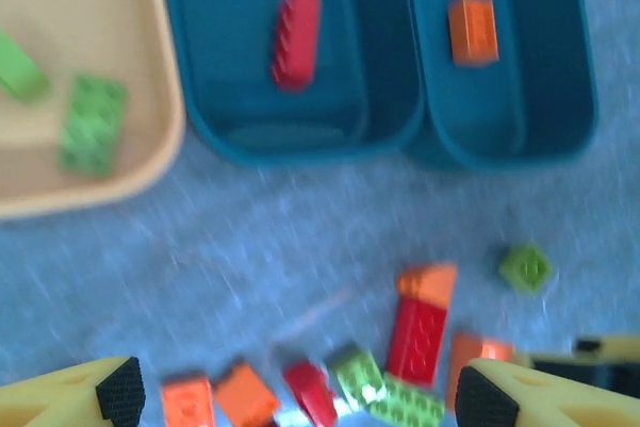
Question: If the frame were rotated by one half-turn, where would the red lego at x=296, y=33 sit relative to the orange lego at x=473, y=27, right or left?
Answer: right

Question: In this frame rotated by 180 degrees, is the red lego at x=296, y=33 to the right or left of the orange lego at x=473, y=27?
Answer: right

